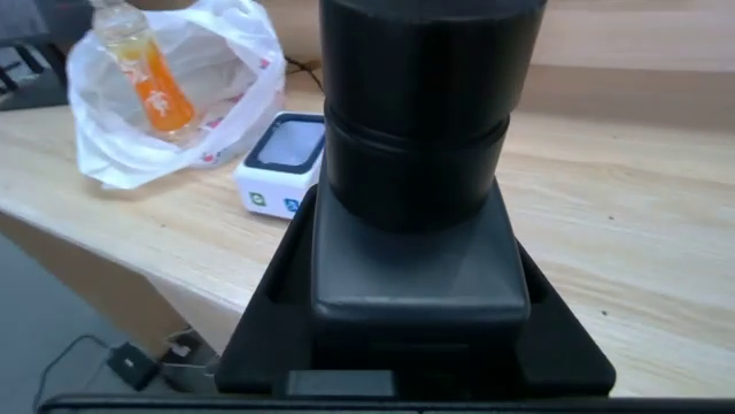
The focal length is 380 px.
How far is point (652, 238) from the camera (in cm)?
32.5
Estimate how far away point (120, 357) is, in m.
1.353
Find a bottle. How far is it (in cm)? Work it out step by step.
Position in the image: (121, 28)
Edges: (128, 79), (163, 57)
Apparent span = √((163 - 128)² + (79 - 57)²) = 41 px
True span ≈ 5.8 cm
Depth = focal length · true span / apparent span = 380 · 5.8 / 41 = 53.8 cm
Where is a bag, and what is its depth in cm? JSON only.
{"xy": [223, 21], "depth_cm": 52.5}
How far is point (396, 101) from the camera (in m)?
0.060
